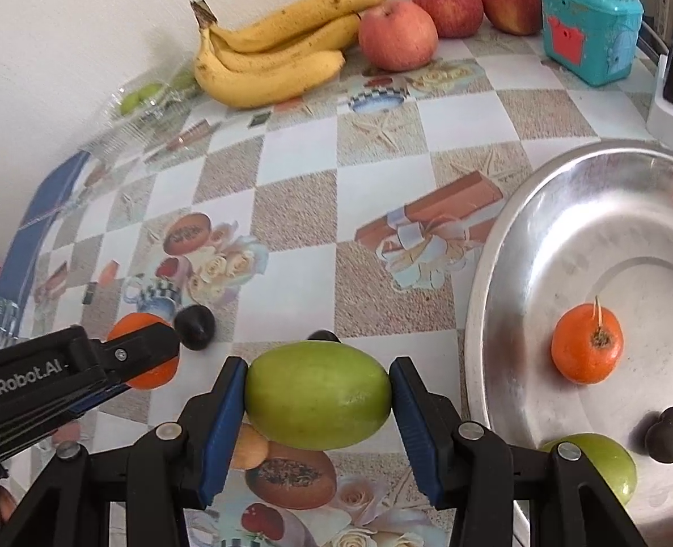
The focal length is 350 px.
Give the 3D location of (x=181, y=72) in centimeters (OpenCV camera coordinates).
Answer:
(-18.4, -24.6, 34.1)

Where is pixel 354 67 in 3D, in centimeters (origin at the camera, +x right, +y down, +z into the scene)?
(2.1, -20.9, 30.8)

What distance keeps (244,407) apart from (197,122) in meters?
0.360

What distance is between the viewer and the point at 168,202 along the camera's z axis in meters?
0.297

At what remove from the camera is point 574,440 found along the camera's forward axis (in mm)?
107

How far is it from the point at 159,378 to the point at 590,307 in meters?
0.204

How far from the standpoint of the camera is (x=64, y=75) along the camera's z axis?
1.233ft

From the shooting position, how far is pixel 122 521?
0.167 metres

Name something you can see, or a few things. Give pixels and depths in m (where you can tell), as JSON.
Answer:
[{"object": "green fruit", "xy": [317, 392], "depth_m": 0.103}, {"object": "steel tray", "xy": [498, 248], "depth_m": 0.147}, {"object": "tabletop", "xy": [293, 209], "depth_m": 0.240}, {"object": "dark plum", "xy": [667, 433]}]

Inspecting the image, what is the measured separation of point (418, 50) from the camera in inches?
9.70

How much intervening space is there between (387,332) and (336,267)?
0.169 feet

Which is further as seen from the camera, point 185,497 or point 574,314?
point 574,314

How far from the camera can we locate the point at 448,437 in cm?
7.6

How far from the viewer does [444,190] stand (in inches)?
8.15

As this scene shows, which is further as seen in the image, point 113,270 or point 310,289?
point 113,270

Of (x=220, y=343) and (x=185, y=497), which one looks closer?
(x=185, y=497)

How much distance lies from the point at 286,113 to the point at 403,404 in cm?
27.8

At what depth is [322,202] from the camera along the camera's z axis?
0.233 meters
